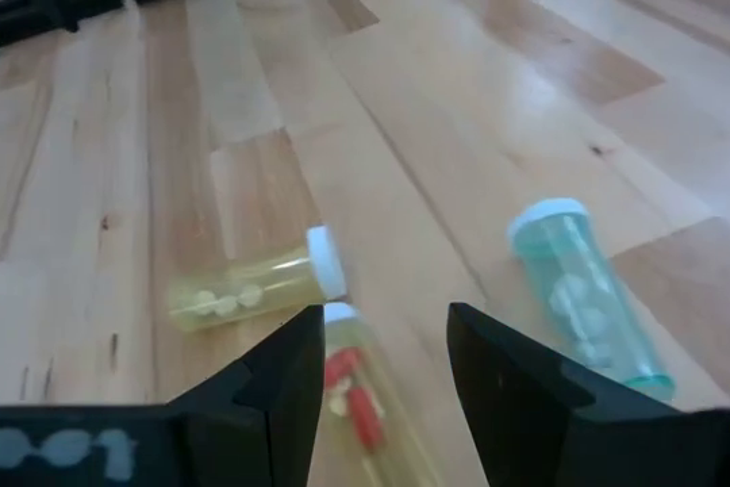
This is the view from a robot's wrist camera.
- how far is the pale teal bottle located at (587, 300) off the gripper centerline, left or right?
(A) right by 60 millimetres (B) left by 60 millimetres
- (A)
- How far forward of the tool tip is the pale teal bottle located at (587, 300), along the tool axis in mm?
- 20 millimetres
